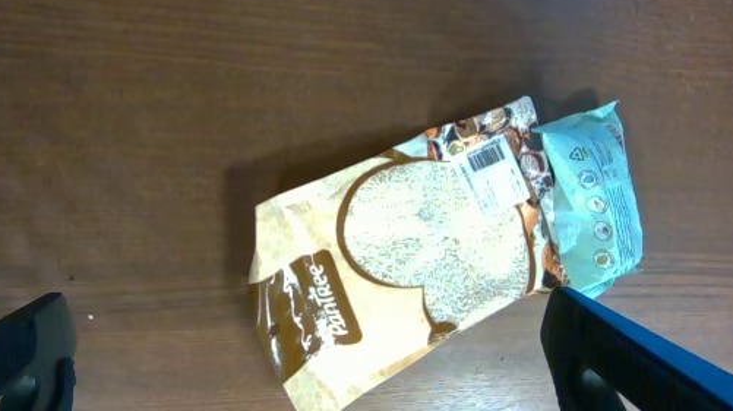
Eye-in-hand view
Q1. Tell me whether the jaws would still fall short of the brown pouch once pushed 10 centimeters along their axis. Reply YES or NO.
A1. YES.

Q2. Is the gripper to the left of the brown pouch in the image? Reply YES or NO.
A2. YES.

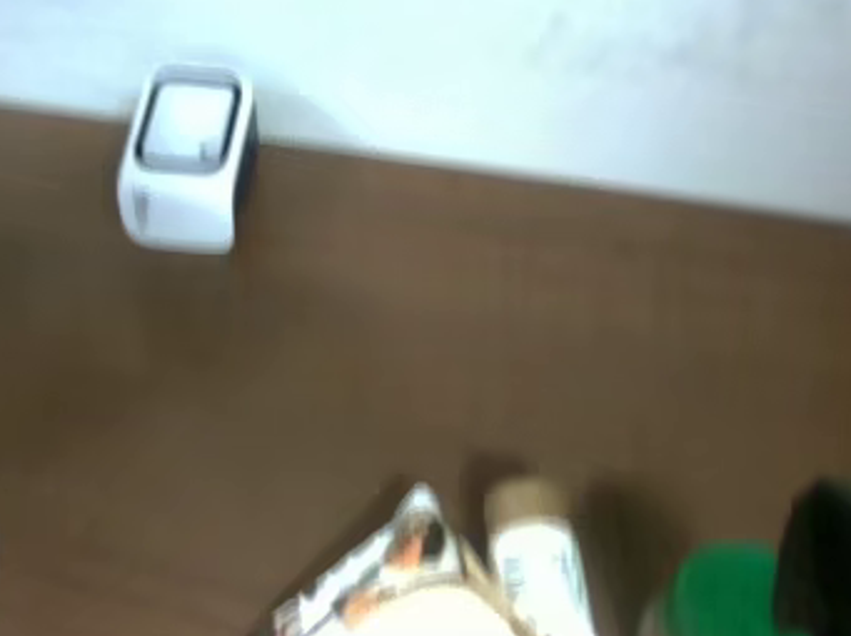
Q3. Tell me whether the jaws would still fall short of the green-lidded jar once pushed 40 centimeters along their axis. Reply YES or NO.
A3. NO.

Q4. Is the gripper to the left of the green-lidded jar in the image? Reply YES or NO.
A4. YES.

